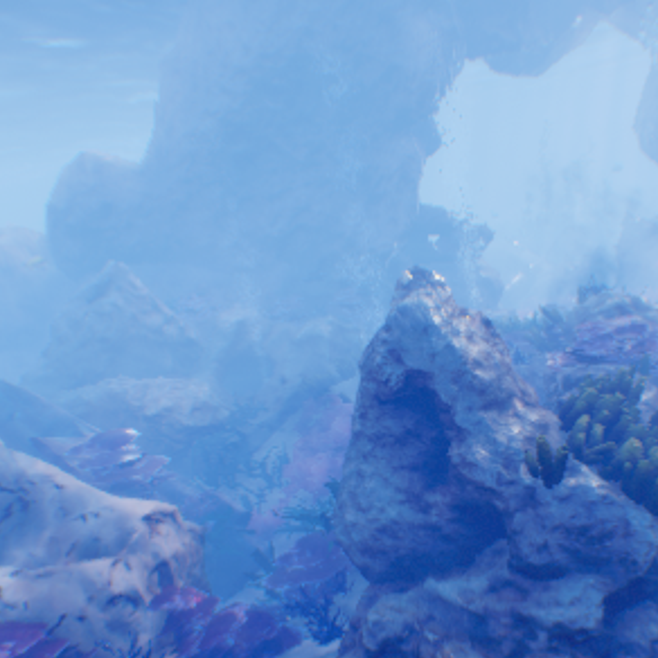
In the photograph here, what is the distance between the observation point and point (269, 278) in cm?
2518

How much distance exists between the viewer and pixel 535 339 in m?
14.7

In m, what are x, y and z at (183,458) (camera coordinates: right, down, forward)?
(-3.42, 3.28, 17.94)

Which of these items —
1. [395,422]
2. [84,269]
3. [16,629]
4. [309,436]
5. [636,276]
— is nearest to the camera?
[16,629]

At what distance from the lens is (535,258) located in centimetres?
4216

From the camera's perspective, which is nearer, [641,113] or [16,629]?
[16,629]

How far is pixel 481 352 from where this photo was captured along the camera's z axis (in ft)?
28.6

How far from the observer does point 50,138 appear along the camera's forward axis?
169ft

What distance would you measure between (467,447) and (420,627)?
207 cm

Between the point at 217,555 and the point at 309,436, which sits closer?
the point at 217,555

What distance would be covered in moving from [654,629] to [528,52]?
23950mm

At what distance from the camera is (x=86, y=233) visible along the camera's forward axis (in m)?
25.4

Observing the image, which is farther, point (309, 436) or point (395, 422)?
point (309, 436)

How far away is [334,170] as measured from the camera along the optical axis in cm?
2546

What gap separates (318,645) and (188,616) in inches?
64.3

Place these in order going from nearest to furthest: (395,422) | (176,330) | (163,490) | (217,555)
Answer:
(395,422) < (217,555) < (163,490) < (176,330)

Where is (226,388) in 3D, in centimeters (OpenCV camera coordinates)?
(-301, 202, 2289)

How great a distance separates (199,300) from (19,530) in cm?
1455

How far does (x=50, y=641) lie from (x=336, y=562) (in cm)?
433

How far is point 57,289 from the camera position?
28.2m

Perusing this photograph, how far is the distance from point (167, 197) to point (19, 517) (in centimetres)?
1661

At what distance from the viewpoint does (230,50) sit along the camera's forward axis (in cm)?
2414

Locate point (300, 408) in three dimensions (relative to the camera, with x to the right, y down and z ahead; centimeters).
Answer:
(-66, 231, 1987)
